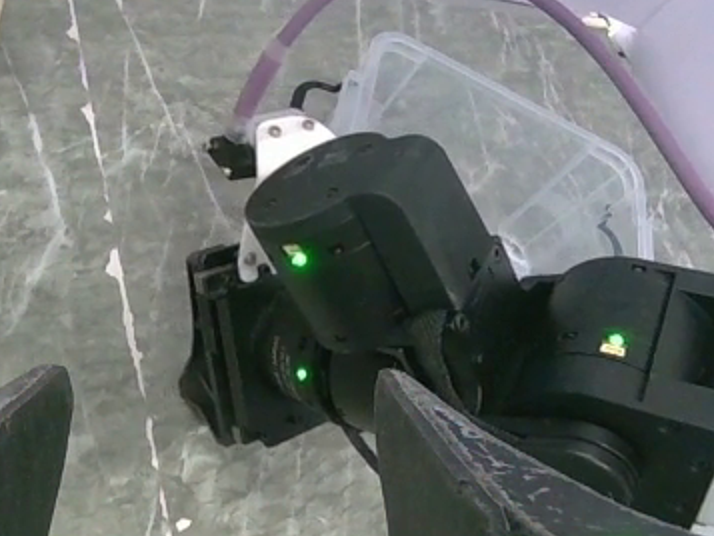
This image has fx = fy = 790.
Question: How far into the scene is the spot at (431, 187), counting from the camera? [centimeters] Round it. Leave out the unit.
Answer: 26

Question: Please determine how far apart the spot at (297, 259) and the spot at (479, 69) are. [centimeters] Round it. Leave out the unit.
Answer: 55

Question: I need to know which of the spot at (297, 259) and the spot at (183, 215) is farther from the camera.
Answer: spot at (183, 215)

